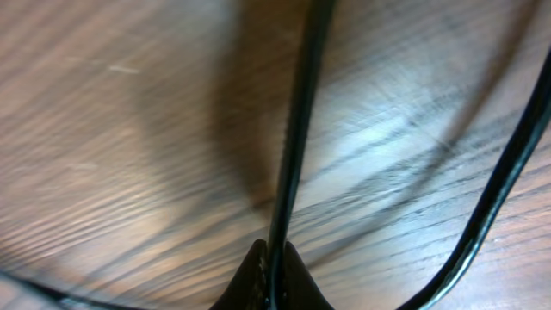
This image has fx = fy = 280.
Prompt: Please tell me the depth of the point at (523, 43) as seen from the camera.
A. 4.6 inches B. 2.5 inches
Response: B.

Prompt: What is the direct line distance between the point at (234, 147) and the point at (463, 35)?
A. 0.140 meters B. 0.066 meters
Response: B.

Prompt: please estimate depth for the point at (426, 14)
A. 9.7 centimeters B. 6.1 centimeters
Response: B.

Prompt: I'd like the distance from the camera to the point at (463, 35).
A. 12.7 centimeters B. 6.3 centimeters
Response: B.

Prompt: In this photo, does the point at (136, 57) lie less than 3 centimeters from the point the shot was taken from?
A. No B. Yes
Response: A.

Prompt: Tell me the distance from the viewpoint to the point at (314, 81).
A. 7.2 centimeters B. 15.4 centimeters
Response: A.

